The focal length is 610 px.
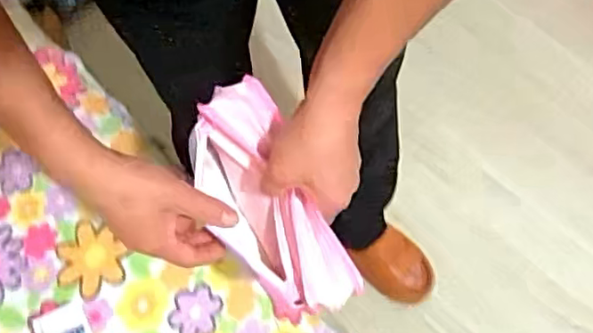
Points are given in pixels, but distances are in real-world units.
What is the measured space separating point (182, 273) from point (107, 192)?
30.9 cm

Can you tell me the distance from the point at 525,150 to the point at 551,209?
144 mm

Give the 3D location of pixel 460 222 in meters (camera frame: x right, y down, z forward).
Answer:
(0.344, 0.118, 1.282)

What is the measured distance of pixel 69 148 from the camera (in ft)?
1.36

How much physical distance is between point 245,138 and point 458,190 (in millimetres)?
914

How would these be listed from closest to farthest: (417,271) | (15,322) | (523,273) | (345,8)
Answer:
1. (345,8)
2. (15,322)
3. (417,271)
4. (523,273)

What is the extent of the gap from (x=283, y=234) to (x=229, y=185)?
0.270 ft

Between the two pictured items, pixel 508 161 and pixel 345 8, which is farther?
pixel 508 161

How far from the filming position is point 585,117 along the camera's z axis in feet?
4.57

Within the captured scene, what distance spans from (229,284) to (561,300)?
0.78m

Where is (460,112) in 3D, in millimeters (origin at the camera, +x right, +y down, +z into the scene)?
(361, -117, 1364)

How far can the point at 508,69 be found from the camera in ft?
4.66

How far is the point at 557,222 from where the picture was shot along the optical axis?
4.278ft

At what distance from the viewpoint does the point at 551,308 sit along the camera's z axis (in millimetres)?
1198

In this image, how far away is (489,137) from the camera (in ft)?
4.49

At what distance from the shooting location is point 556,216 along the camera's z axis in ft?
4.31

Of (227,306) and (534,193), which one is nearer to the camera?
(227,306)

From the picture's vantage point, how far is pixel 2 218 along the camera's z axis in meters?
0.74

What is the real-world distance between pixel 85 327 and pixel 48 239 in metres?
0.12

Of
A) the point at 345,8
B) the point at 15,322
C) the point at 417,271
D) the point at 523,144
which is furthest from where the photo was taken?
the point at 523,144

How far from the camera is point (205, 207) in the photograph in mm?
463

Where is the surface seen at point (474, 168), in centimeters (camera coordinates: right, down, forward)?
(38.7, 0.6, 134.5)
